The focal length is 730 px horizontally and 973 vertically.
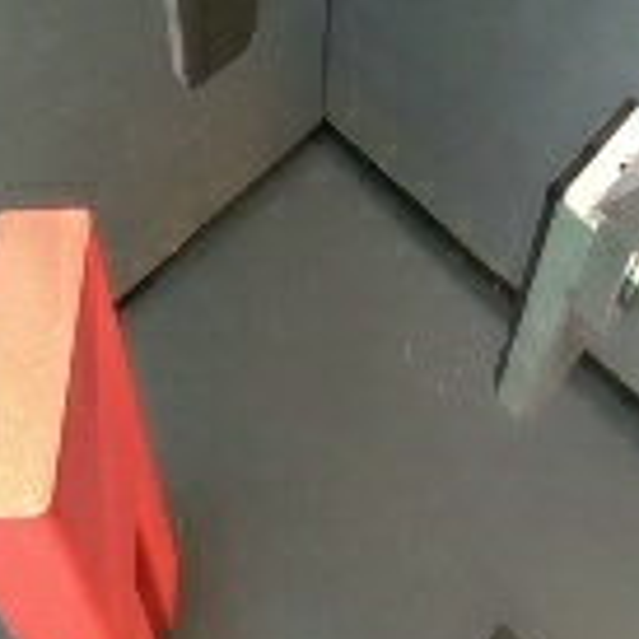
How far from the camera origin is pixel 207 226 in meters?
0.383

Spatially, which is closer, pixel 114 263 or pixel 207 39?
pixel 207 39

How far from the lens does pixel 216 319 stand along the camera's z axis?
0.354m

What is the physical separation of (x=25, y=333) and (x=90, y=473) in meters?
0.030

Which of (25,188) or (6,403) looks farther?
(25,188)

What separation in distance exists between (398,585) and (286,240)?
0.488ft

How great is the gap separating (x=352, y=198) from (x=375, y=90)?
1.81 inches

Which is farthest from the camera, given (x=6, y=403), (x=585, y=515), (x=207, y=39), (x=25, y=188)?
(x=25, y=188)

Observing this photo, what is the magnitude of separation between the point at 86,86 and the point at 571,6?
22.4 centimetres

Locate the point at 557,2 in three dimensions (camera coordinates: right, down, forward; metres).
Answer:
(0.109, -0.109, 0.336)

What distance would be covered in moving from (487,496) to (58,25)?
24.8cm

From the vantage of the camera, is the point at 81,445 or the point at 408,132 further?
the point at 408,132

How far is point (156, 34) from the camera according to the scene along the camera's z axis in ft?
1.174

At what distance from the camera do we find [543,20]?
0.342 meters

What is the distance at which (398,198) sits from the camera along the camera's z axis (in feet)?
1.295

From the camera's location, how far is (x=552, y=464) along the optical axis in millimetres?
320

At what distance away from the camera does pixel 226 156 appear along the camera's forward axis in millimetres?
385

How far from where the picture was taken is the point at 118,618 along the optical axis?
0.195 metres

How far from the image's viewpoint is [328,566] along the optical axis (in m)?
0.296

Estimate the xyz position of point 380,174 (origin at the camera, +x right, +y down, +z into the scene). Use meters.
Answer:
(0.033, -0.059, 0.403)

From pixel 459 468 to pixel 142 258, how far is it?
171 millimetres

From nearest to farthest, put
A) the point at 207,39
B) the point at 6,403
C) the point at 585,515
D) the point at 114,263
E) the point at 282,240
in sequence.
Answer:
the point at 207,39, the point at 6,403, the point at 585,515, the point at 114,263, the point at 282,240

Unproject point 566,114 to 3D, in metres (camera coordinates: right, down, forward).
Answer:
(0.115, -0.072, 0.342)
